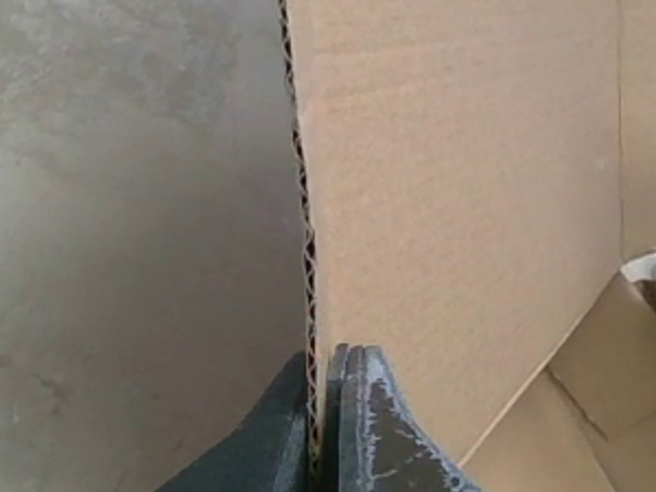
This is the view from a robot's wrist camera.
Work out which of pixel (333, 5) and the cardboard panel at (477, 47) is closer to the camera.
pixel (333, 5)
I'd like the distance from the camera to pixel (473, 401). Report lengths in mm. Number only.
234
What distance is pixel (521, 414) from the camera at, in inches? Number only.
15.1
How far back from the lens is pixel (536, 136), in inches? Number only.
10.8
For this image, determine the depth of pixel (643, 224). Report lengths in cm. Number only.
39.3
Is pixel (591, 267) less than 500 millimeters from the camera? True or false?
True.
